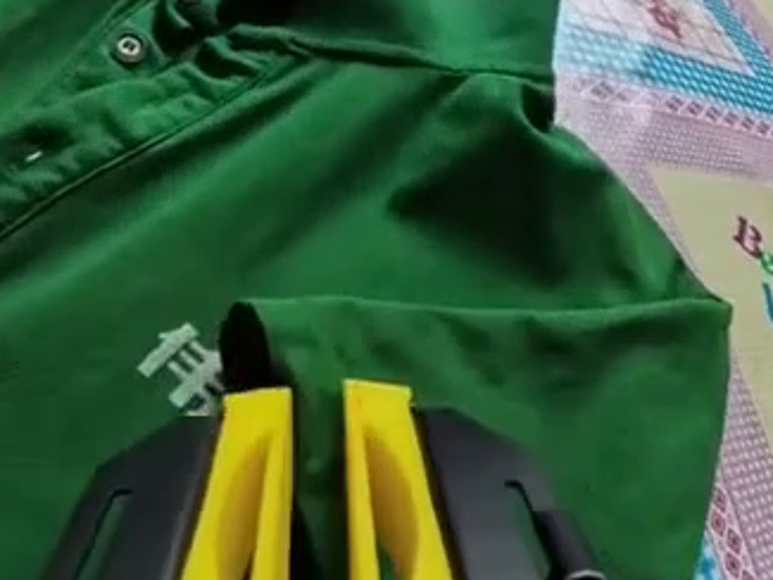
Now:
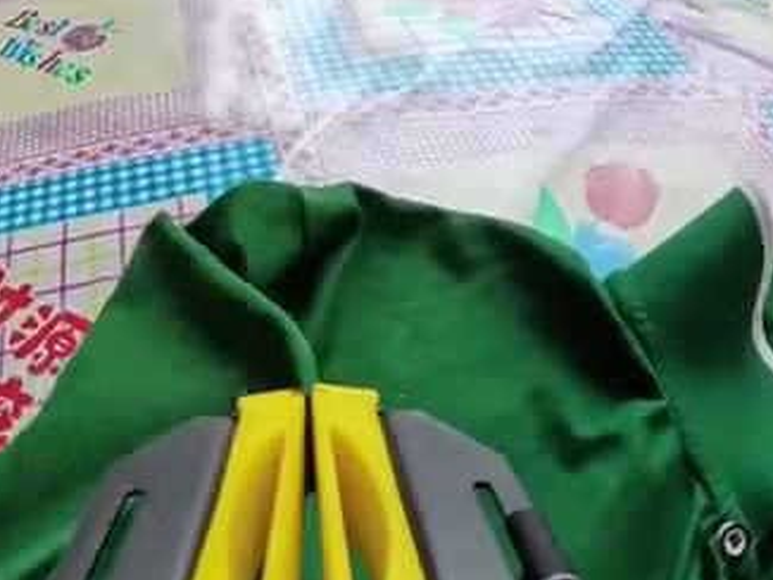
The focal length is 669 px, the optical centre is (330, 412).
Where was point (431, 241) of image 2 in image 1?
out of view
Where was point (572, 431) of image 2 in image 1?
out of view
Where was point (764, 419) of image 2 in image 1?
out of view
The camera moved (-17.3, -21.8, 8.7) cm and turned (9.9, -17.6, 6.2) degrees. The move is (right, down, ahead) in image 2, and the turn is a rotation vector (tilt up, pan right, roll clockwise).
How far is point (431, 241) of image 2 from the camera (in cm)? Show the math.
Same point in image 1: out of view, so can't triangulate
Depth ≈ 35.6 cm
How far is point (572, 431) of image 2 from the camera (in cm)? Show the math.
Same point in image 1: out of view, so can't triangulate
Depth ≈ 29.4 cm
